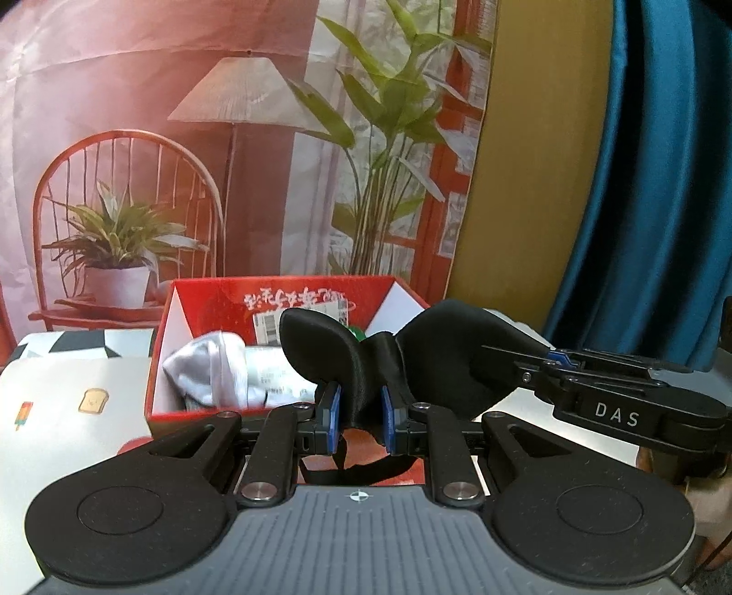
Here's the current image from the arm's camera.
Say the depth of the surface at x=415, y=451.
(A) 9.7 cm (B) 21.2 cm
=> (A)
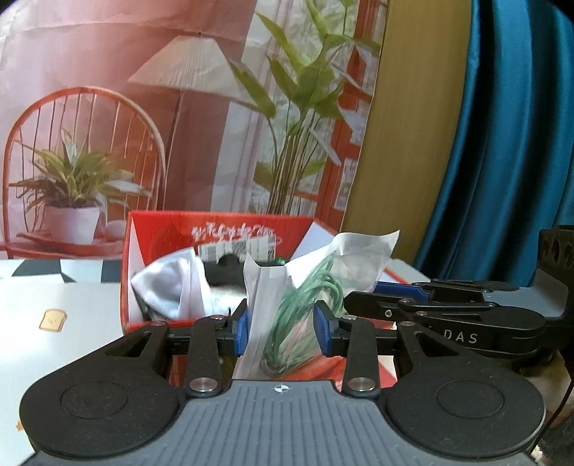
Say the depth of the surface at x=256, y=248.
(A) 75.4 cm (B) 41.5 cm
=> (B)
